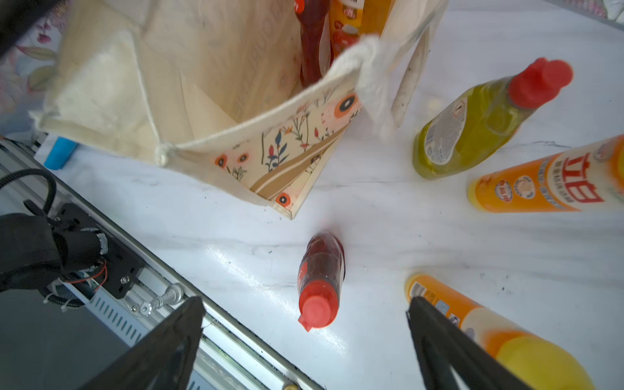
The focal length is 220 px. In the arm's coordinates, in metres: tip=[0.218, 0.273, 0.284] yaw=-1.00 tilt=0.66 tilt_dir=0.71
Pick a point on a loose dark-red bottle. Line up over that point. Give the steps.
Loose dark-red bottle: at (321, 270)
Going straight down, the gripper lands at: (317, 272)
Offset right in the image ≈ 0.003 m
Offset up in the image ≈ 0.001 m
Image right, in the arm's axes = (cos(yaw), sin(yaw)) = (cos(-1.00), sin(-1.00)) = (0.540, -0.841)
Image up, in the arm's axes = (-sin(yaw), cos(yaw)) = (0.841, 0.540)
Move = offset right · image right + offset up · image up = 0.003 · (0.540, -0.841) + 0.001 · (0.841, 0.540) = (0.002, -0.002) m
Goal = tip + move = (0.218, 0.273) + (0.002, -0.002) = (0.220, 0.271) m
Length of the move = √(0.002² + (-0.002)²) = 0.003 m
Lined up to begin with (within 0.02 m)? 0.003 < 0.02, so yes
